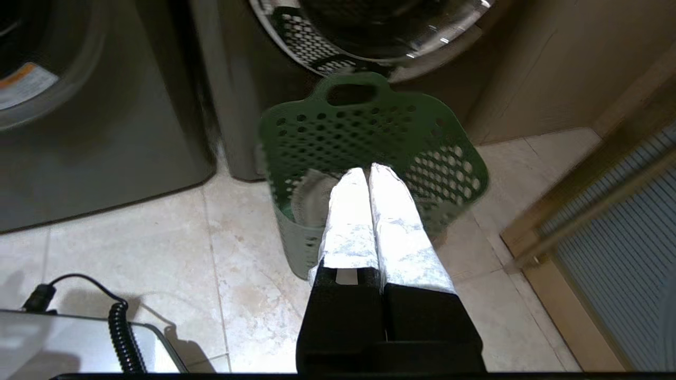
Q1. Distance of the green laundry basket near <369, 127> from the lens, in cm?
A1. It's about 72.3 cm away.

Q2. Am I right that the spot at <430, 79> is closer to the camera than the spot at <216, 177>, or not?
A2. Yes.

Q3. Looking at this photo, what's the depth of the spot at <62, 292>, in cm?
A3. 70.3 cm from the camera.

Q4. From where this photo was taken, how far away is the spot at <500, 240>, in cm?
A4. Roughly 91.4 cm.

Q5. What distance separates the spot at <540, 50> from the camera, in cm?
A5. Approximately 79.1 cm.

Q6. Tell me the distance from the camera to the spot at <654, 107>. (Unit: cm)
A6. 50.5 cm.

Q7. How far into the scene is the spot at <583, 200>, counting from the camera, in cm?
A7. It's about 67.1 cm away.

